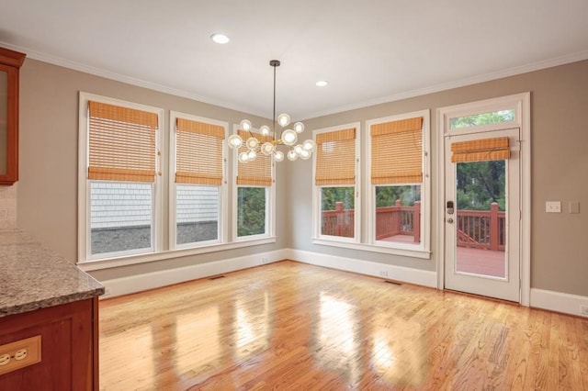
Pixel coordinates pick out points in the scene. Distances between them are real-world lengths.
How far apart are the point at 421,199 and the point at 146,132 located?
4076mm

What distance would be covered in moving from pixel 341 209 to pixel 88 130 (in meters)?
4.00

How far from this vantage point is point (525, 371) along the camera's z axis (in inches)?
92.2

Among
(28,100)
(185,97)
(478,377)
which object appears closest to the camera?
(478,377)

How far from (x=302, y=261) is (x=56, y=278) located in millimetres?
5054

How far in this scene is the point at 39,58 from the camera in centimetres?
341

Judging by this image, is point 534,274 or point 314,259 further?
point 314,259

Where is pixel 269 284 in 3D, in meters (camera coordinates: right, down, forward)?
(-0.36, 1.33, 4.55)

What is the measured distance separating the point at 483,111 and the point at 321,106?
8.15 feet

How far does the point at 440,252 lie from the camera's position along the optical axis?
14.4 feet

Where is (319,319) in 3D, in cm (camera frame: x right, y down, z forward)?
(27, 133, 329)

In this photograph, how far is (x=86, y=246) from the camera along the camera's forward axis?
3777 millimetres

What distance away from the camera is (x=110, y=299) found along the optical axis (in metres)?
3.85

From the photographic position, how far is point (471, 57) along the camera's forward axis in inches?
137

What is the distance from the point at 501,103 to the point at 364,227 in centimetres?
259

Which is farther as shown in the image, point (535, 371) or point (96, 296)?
point (535, 371)

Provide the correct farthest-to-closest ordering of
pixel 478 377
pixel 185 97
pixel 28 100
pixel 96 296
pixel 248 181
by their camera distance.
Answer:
pixel 248 181 > pixel 185 97 > pixel 28 100 > pixel 478 377 > pixel 96 296

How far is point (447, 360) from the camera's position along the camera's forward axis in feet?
8.16

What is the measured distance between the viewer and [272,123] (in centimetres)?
606

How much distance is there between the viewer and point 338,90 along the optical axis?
15.1 ft

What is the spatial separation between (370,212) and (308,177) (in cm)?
148

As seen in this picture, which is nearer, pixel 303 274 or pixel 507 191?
pixel 507 191

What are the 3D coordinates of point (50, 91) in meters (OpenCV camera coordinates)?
(-2.78, -1.19, 3.51)
